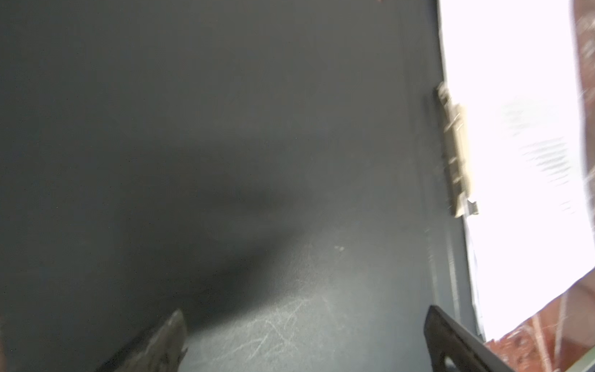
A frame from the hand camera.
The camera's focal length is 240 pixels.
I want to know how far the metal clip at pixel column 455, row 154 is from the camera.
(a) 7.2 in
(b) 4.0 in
a
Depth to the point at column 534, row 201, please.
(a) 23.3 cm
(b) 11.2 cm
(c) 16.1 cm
a
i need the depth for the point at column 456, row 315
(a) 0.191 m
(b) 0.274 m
a
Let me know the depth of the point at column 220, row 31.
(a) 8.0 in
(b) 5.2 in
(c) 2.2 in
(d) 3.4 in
b
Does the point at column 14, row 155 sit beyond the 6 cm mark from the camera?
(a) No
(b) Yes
b
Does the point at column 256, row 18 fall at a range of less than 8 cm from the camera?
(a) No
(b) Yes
a
